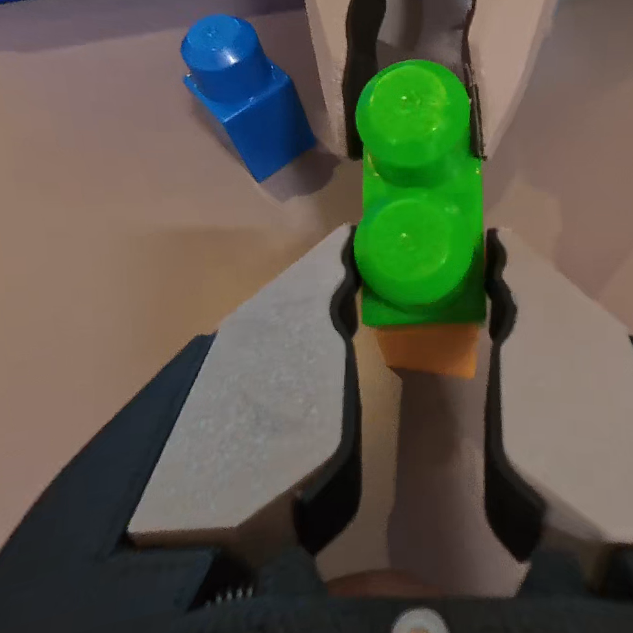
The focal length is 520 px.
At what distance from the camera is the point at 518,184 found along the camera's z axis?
200 mm

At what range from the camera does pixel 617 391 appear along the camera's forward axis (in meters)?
0.075

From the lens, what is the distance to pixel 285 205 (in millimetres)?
223

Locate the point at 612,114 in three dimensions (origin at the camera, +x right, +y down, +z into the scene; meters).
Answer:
(0.130, -0.089, 0.201)

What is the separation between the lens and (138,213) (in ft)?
0.782

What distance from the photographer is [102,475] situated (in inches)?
3.11

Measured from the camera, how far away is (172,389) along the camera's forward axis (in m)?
0.090

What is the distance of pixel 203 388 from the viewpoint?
0.089 m

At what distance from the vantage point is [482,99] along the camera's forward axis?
118 millimetres

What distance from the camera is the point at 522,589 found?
2.24 inches
